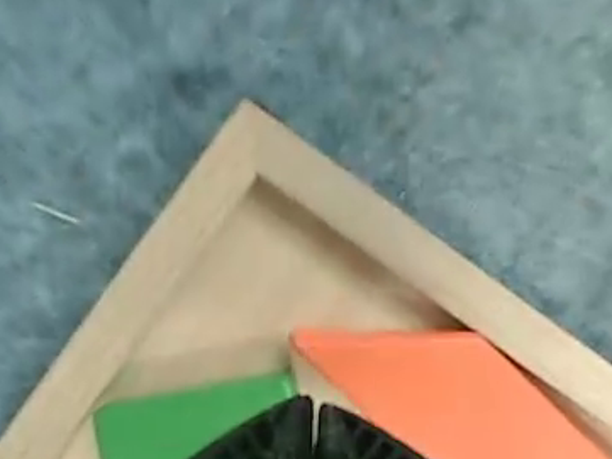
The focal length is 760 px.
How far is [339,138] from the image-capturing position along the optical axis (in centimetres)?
14.6

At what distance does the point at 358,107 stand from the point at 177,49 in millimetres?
35

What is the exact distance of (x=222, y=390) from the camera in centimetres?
13.4

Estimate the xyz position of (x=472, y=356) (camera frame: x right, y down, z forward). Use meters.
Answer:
(0.030, 0.023, 0.134)

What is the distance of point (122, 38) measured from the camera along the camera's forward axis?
14.7 centimetres

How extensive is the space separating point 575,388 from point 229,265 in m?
0.067

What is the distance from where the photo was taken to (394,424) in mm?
133

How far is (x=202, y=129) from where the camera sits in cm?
14.7

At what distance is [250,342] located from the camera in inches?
5.62

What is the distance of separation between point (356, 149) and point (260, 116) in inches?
0.78

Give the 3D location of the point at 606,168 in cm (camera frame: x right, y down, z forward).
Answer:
(5.8, -1.2, 14.5)

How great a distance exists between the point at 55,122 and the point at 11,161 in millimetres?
11

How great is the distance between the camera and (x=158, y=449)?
0.134 metres

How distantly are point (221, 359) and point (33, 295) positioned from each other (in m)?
0.037

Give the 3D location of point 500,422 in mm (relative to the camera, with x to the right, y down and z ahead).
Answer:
(35, 35, 133)

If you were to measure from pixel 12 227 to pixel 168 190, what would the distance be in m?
0.029

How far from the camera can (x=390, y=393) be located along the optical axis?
0.133m

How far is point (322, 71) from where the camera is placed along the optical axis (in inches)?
5.77
